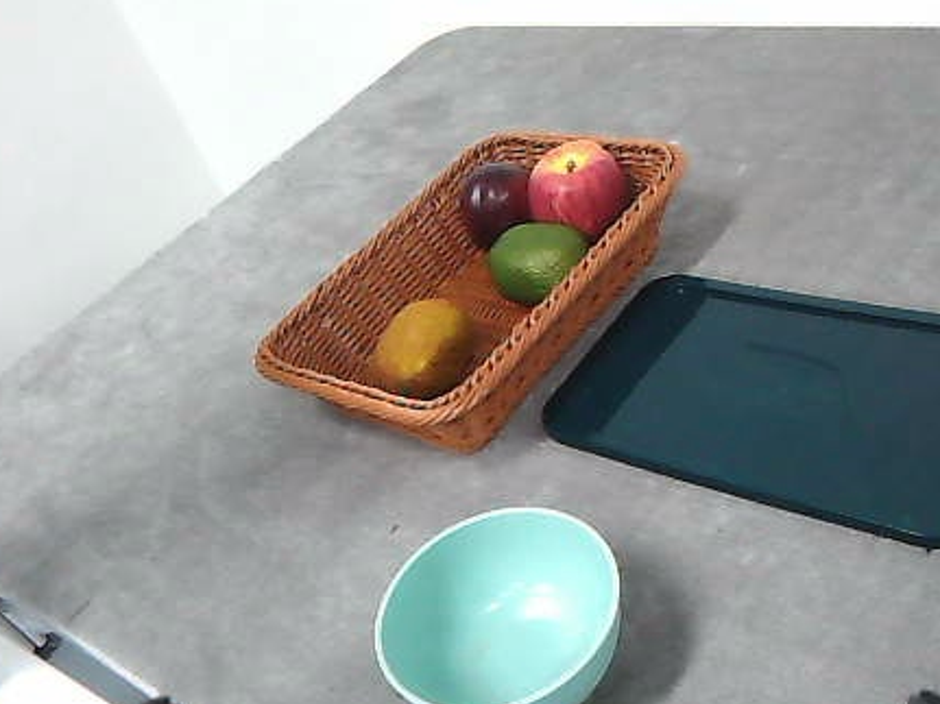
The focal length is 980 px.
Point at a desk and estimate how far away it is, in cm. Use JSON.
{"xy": [875, 689], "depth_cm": 43.7}
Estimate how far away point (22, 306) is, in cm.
152.3
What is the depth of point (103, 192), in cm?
156.6
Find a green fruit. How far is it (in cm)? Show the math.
Position in the image: (535, 260)
Edges: (499, 292), (562, 225)
Span in pixels = √((562 − 499)² + (292 − 225)²) = 92 px
Physical span ≈ 6.2 cm
Distance = focal length × physical span ÷ span in pixels = 980 × 6.2 ÷ 92 = 66.0 cm
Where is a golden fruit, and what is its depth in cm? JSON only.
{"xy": [419, 343], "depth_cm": 62.4}
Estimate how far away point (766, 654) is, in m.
0.46
